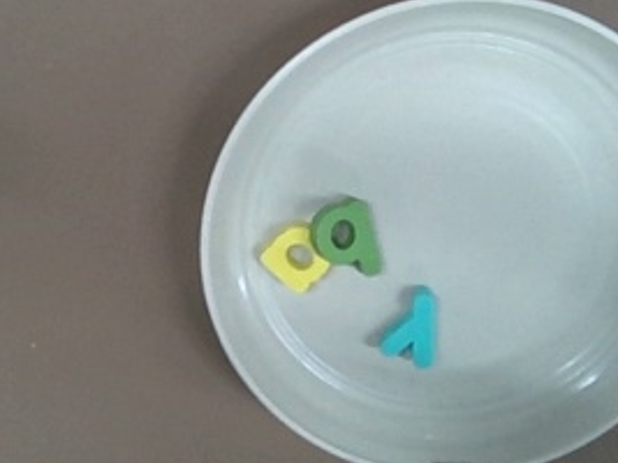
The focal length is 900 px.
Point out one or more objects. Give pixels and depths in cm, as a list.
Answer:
- yellow letter (297,260): 36.9 cm
- green letter (346,234): 36.2 cm
- beige plate (535,142): 35.4 cm

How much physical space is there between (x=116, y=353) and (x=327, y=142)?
0.131m

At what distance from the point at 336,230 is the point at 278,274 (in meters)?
0.029

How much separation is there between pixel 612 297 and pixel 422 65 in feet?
0.407

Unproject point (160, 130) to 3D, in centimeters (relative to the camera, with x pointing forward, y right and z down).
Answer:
(35.6, -6.0, -4.1)

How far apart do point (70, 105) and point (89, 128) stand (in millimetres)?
12

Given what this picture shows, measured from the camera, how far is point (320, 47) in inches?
12.51

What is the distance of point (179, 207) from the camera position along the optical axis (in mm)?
367

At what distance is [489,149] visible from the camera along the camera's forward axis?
0.355m

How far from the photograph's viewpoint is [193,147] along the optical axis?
35.8 centimetres

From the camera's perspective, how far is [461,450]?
1.261 ft

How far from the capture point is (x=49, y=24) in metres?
0.341

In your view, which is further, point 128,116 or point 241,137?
point 128,116

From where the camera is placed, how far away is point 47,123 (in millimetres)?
354

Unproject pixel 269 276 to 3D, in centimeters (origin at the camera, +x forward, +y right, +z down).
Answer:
(36.8, -1.6, 1.8)

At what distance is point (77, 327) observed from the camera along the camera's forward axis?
1.261 feet

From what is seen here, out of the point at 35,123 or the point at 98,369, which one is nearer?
the point at 35,123
